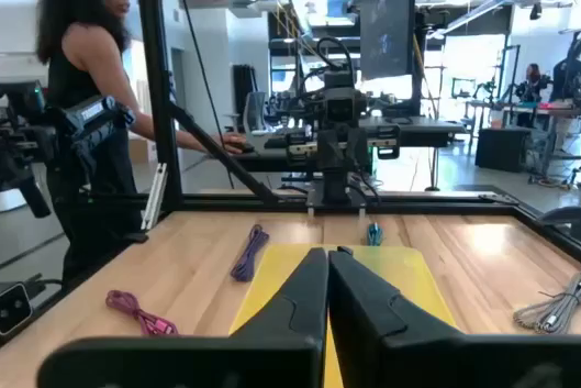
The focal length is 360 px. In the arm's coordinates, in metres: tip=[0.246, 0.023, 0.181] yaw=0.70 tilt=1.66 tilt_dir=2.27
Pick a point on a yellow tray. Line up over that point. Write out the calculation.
Yellow tray: at (414, 286)
Where the gripper would land: below the image
Error right in the image: about 0.145 m
Error up in the image: about 0.315 m
Image right, in the arm's axes = (cos(yaw), sin(yaw)) = (cos(0.70), sin(0.70)) = (0.765, 0.644)
Image up, in the arm's axes = (-sin(yaw), cos(yaw)) = (-0.644, 0.765)
Move = error right * image right + error up * image up = 0.145 * (0.765, 0.644) + 0.315 * (-0.644, 0.765) = (-0.092, 0.334) m
New position = tip + move = (0.246, 0.023) + (-0.092, 0.334) = (0.154, 0.357) m
Distance to move = sqrt((-0.092)^2 + 0.334^2) = 0.346 m
Lined up already (within 0.02 m)? 0.346 >= 0.02, so no
